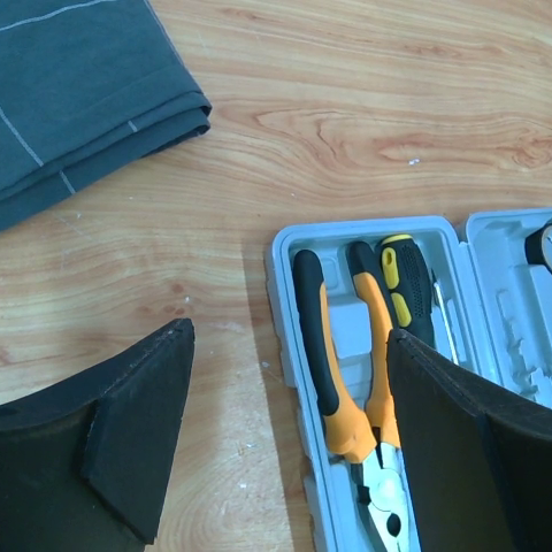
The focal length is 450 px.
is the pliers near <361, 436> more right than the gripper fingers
Yes

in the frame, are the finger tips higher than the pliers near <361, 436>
Yes.

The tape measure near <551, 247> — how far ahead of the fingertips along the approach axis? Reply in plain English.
About 14.0 cm.

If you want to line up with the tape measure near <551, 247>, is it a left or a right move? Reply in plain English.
Right.

